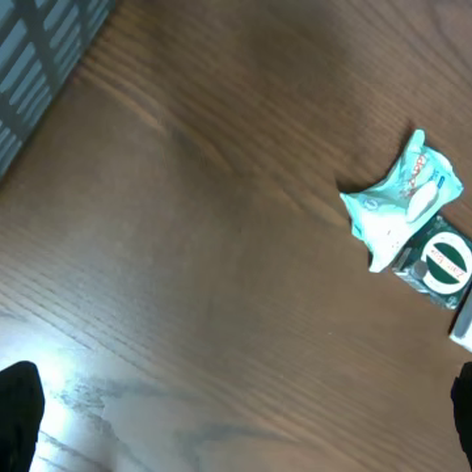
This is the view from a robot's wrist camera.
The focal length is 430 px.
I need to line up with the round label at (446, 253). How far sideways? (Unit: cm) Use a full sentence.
To line the gripper up with the round label at (446, 253), it needs to move 18.2 centimeters right.
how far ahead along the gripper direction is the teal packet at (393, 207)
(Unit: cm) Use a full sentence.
Counting only the direction the gripper points, the teal packet at (393, 207) is ahead of the jaw tips by 26.7 centimeters.
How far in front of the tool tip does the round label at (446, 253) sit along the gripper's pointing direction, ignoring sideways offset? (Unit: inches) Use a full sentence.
The remaining forward travel before the fingers are even with the round label at (446, 253) is 10.5 inches.
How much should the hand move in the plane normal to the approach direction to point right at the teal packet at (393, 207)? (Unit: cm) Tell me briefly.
It's 12.7 centimeters right and 6.5 centimeters down.
